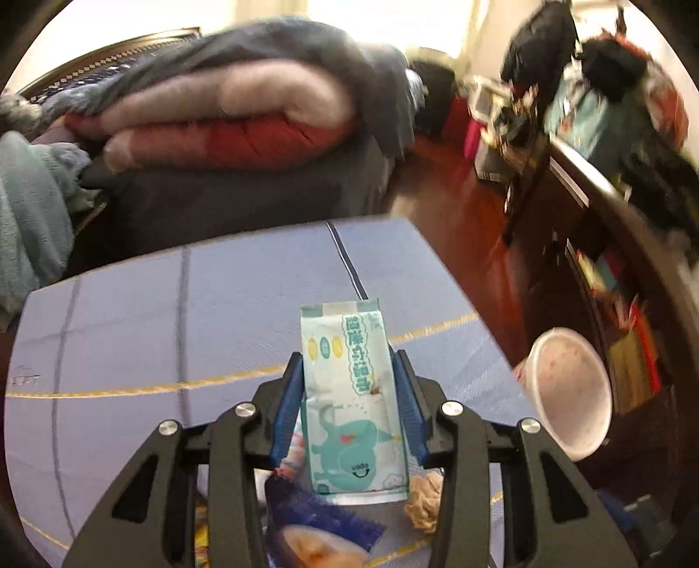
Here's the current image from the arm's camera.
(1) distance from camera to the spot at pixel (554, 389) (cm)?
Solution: 41.1
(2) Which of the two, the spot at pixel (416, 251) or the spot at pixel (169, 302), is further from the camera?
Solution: spot at pixel (416, 251)
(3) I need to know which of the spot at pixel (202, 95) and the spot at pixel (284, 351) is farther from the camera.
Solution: spot at pixel (202, 95)
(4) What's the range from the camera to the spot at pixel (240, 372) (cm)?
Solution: 18.1
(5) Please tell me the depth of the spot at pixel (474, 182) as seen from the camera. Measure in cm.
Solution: 166.1
